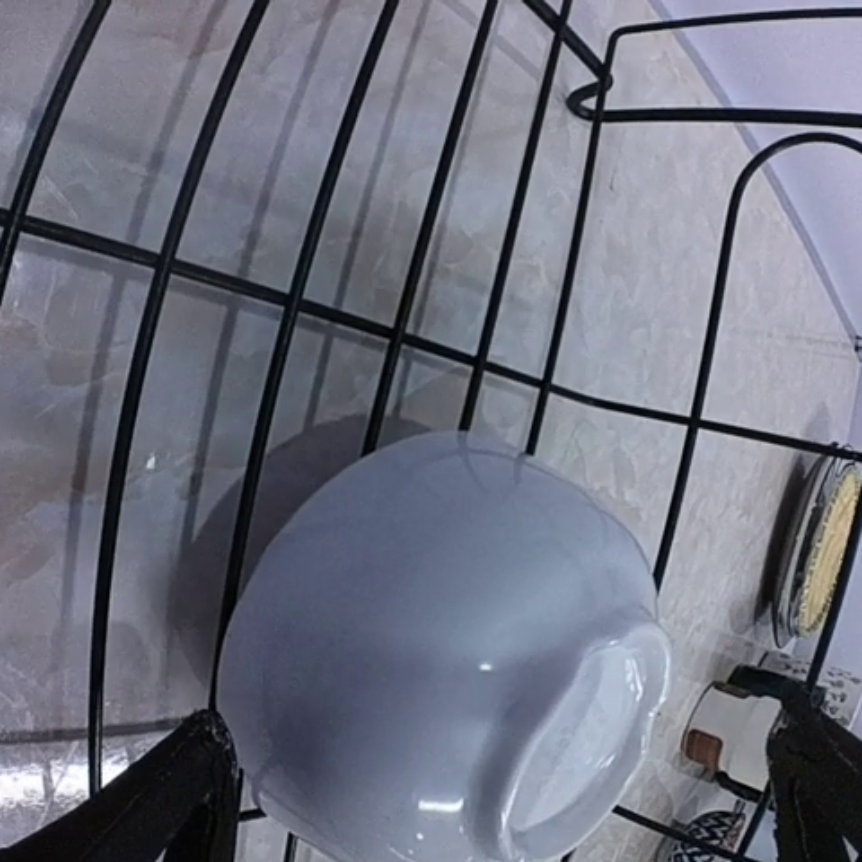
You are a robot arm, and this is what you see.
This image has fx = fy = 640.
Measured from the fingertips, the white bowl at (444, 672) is 1.6 centimeters away.
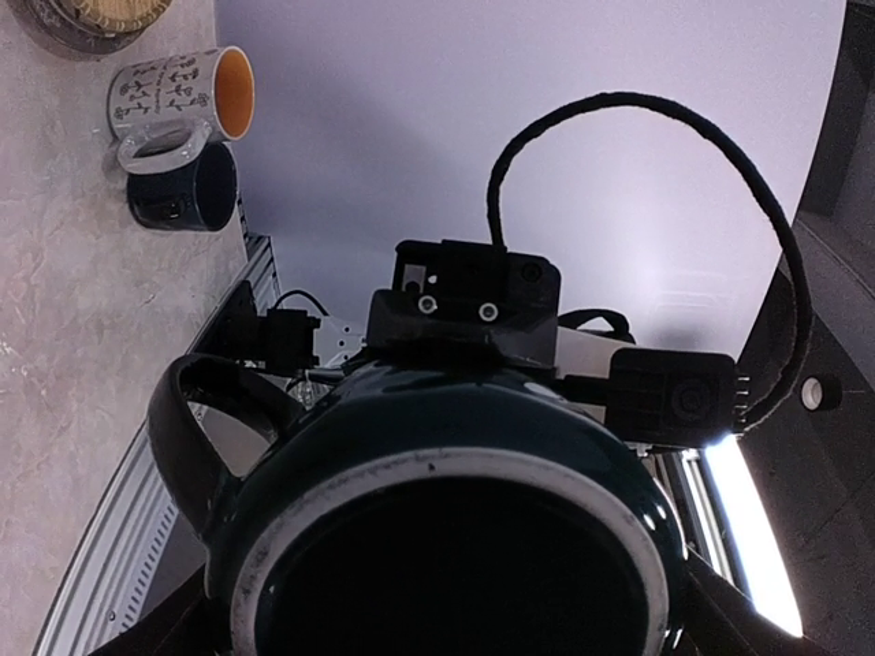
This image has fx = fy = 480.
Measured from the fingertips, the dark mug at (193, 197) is 40.0 centimeters away.
